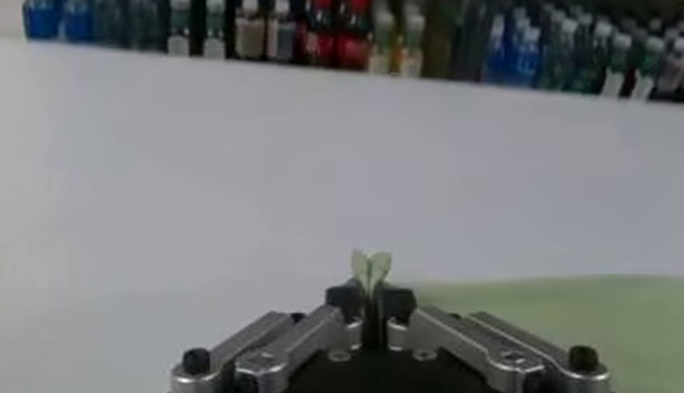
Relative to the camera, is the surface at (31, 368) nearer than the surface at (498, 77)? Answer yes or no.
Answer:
Yes
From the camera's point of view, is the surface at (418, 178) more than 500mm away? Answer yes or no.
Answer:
No
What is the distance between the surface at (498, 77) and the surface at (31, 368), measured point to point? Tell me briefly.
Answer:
1256mm
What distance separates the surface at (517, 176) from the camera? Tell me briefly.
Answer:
Looks like 359mm.
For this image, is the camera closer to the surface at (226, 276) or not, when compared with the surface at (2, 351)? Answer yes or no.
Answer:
No
